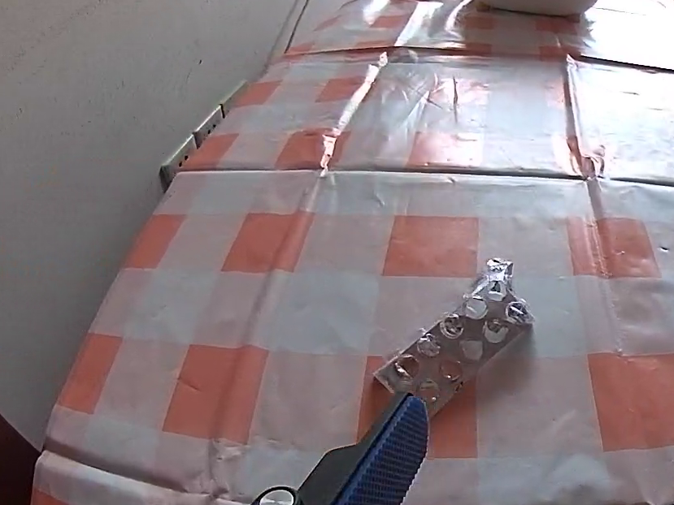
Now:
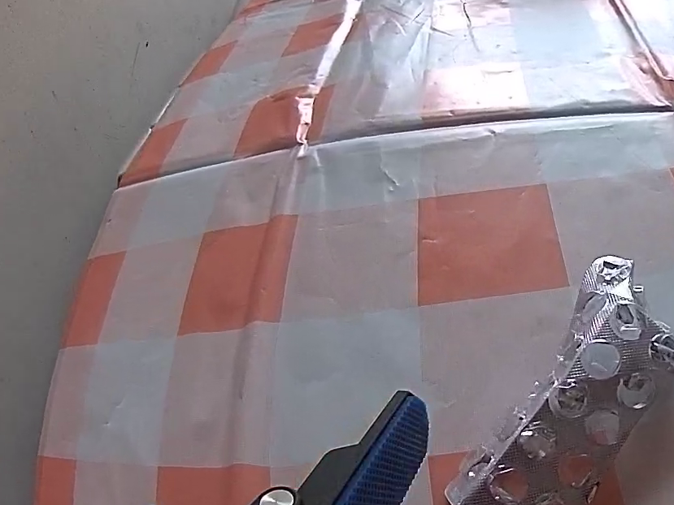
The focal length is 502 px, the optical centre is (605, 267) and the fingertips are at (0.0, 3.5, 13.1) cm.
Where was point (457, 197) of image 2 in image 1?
[419, 218]
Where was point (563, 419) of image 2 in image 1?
[446, 337]
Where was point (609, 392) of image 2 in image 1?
[478, 328]
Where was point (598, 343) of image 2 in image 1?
[475, 298]
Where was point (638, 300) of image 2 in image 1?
[508, 282]
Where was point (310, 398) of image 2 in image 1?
[302, 315]
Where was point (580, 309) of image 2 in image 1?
[473, 285]
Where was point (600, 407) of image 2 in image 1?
[471, 336]
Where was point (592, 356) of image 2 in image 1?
[469, 304]
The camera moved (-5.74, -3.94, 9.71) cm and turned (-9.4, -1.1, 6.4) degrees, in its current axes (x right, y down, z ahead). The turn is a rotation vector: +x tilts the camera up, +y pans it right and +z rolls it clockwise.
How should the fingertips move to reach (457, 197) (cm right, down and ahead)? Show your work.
Same point in image 1: (419, 218)
Lens distortion: small
Without the rotation = (419, 218) rotated by (9.4, 1.1, -6.4) degrees = (416, 155)
Disparity in y = 155 - 197 = -42 px
Pixels from centre = 155 - 267 = -112 px
Depth = (focal length * move down - pixels from centre * move ahead) / disparity = (502 * (-3.94) - (-112) * 9.71) / (-42) = (-1977.88 - (-1087.52)) / (-42) = -890.36 / (-42) = 21.2 cm
Right of the camera: about -6.5 cm
Down from the camera: about -3.1 cm
Offset = (right, down, depth) - fingertips = (-6.5, -3.1, 21.2) - (0.0, 3.5, 13.1) = (-6.5, -6.6, 8.1) cm
Between the fingers? no
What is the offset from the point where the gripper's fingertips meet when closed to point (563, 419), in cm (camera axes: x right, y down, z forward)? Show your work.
Same point in image 1: (446, 337)
Lens distortion: small
Without the rotation = (446, 337) rotated by (9.4, 1.1, -6.4) degrees = (462, 271)
Disparity in y = 271 - 419 = -148 px
Pixels from centre = 271 - 267 = 4 px
Depth = (focal length * move down - pixels from centre * move ahead) / disparity = (502 * (-3.94) - 4 * 9.71) / (-148) = (-1977.88 - 38.84) / (-148) = -2016.72 / (-148) = 13.6 cm
Right of the camera: about -1.2 cm
Down from the camera: about 4.3 cm
Offset = (right, down, depth) - fingertips = (-1.2, 4.3, 13.6) - (0.0, 3.5, 13.1) = (-1.2, 0.8, 0.5) cm
Between the fingers? yes
